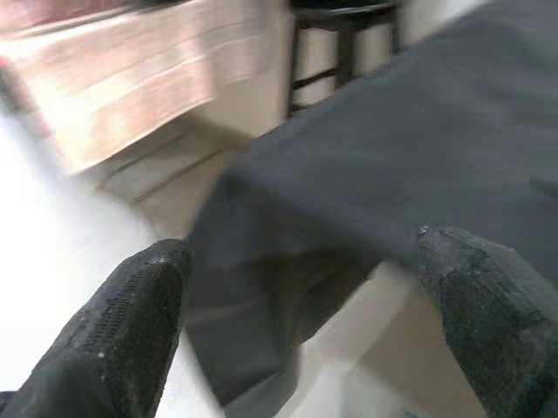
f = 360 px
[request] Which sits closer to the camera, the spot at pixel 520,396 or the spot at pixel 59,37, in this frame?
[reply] It looks like the spot at pixel 520,396 is nearer.
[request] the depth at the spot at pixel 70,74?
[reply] Approximately 22.6 inches.
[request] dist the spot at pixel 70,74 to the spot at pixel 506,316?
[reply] Best guess: 27.0 inches.
